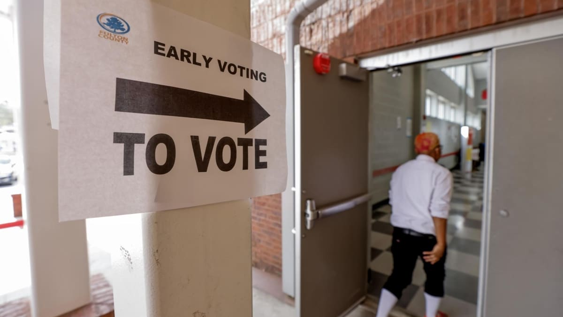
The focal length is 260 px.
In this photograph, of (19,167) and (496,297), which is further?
(496,297)

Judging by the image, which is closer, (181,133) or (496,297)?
(181,133)

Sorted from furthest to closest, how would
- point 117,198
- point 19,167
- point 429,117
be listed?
1. point 429,117
2. point 19,167
3. point 117,198

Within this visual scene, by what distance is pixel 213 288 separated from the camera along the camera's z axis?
688 millimetres

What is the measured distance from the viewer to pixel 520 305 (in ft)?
5.57

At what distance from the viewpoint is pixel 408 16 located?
1955mm

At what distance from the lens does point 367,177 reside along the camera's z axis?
7.92 ft

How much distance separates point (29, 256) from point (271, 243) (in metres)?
2.18

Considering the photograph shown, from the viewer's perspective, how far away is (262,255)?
312 cm

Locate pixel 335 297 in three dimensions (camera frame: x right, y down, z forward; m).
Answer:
(0.45, 1.15, 2.12)

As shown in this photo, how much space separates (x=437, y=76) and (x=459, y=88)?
285 cm

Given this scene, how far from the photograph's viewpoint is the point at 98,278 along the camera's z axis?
1.45 metres

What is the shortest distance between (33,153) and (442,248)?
2467 millimetres

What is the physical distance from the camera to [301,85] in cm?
174

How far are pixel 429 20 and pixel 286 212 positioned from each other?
6.46 ft

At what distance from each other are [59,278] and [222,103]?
1.26m

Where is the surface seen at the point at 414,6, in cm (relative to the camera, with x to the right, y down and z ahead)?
(100, -114, 192)

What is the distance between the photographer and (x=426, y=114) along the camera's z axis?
7.41m

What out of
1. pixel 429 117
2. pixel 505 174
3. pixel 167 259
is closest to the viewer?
pixel 167 259

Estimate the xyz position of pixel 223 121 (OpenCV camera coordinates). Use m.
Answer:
(-0.15, -0.09, 0.67)

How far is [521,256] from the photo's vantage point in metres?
1.68

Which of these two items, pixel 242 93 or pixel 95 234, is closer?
pixel 242 93

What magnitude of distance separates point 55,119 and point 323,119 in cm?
164
